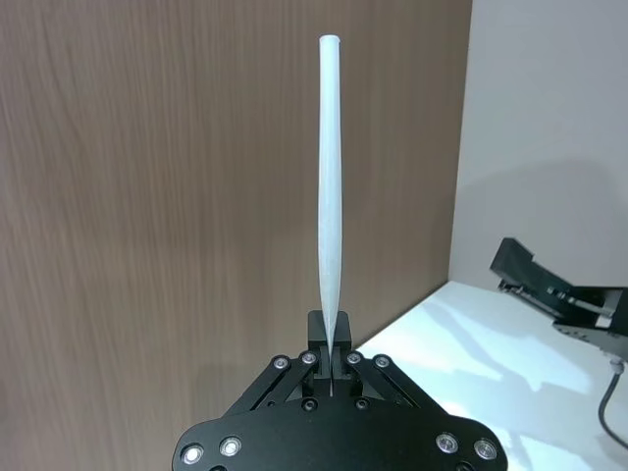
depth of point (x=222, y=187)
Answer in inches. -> 14.2 in or so.
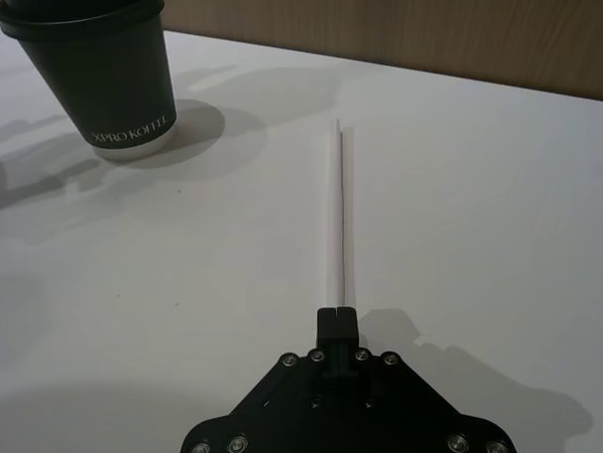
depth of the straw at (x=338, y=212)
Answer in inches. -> 9.3 in or so.
